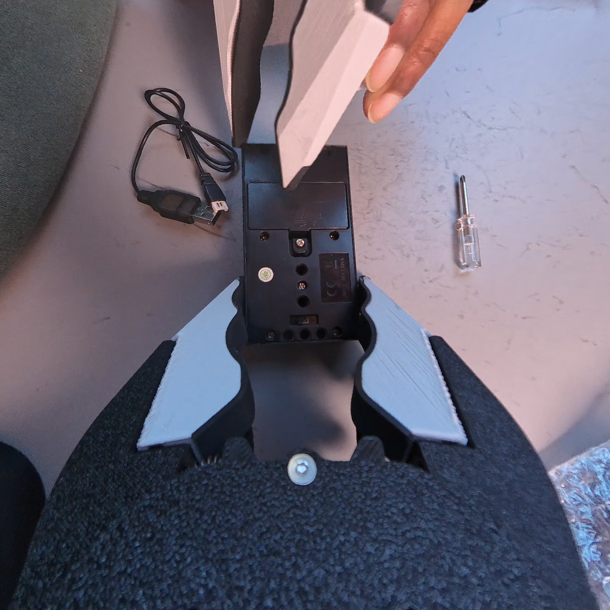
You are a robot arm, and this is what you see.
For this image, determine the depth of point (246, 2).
9.3cm
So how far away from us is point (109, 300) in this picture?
15.2cm
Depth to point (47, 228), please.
15.8cm
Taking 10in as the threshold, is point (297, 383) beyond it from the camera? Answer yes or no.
No
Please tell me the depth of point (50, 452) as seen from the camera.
14.0cm
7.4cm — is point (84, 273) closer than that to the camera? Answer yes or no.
No
